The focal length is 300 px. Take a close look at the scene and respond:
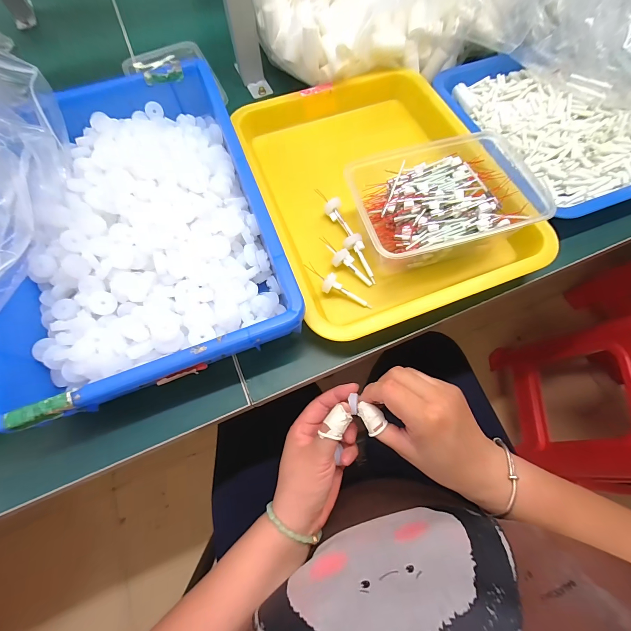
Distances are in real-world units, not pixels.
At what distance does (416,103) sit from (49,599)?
1.350m

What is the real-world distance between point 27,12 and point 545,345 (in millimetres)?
1512

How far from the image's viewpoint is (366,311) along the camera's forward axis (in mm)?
305

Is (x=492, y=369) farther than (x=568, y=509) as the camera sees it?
Yes

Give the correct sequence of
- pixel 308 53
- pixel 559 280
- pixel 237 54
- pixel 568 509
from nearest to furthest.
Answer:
pixel 568 509, pixel 308 53, pixel 237 54, pixel 559 280

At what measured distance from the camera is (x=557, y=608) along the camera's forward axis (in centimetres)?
18.6

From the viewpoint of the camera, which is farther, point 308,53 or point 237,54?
point 237,54

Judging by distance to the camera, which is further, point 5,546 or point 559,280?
point 559,280

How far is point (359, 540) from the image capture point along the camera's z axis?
0.275m

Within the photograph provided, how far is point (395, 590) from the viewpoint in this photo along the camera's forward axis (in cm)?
21.0

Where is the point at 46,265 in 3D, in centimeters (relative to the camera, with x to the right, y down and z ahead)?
(-24.9, -4.6, 28.1)

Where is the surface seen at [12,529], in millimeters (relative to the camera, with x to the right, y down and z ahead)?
(-836, 588, 839)

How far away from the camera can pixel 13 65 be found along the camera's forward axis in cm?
25.7

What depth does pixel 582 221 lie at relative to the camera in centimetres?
32.8

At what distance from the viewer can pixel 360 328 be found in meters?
0.269

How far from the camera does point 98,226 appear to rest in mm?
288

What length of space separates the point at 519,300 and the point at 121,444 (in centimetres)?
121.6

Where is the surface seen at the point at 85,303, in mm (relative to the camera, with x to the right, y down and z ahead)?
(-210, -11, 278)

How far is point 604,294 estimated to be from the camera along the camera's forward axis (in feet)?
3.857

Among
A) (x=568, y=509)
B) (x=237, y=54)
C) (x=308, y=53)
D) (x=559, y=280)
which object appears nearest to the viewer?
(x=568, y=509)

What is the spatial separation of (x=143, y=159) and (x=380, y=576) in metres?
0.411

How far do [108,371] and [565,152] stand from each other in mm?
527

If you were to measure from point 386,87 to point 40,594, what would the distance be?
1351mm
